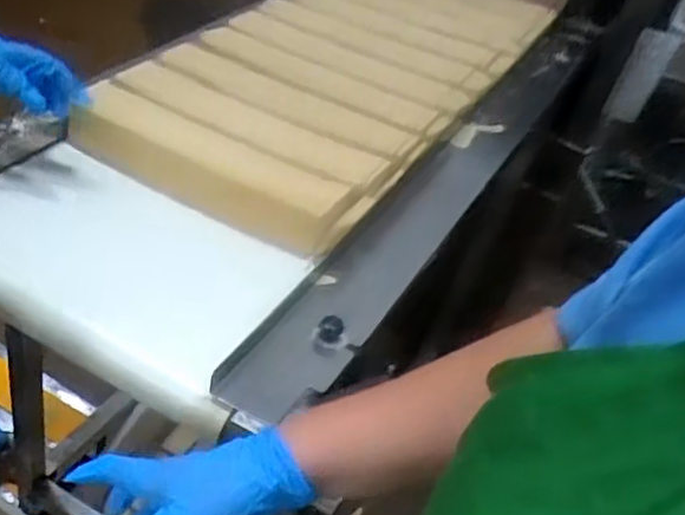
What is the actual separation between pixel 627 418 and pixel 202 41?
0.97 metres

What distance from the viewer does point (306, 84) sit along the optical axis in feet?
3.67

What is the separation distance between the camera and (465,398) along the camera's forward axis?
0.45 m

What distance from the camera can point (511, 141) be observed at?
50.01 inches

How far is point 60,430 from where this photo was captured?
5.283 feet

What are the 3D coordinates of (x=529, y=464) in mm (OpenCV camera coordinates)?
(67, 78, 287)

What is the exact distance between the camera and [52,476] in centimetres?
133.5

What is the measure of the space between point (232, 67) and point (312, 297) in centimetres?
43.9

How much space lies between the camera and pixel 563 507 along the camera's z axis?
0.862 feet

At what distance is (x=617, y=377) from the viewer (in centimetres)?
28.2

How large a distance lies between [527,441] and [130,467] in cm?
29.0

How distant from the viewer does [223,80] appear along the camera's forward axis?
105.3 centimetres

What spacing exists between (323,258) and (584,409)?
1.931 feet

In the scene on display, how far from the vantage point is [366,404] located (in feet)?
1.51

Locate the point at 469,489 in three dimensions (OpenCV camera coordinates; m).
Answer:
(0.049, 0.093, 0.302)

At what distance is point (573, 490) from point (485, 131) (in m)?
1.02

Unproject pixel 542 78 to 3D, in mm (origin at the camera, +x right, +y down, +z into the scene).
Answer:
(330, -296, 1479)
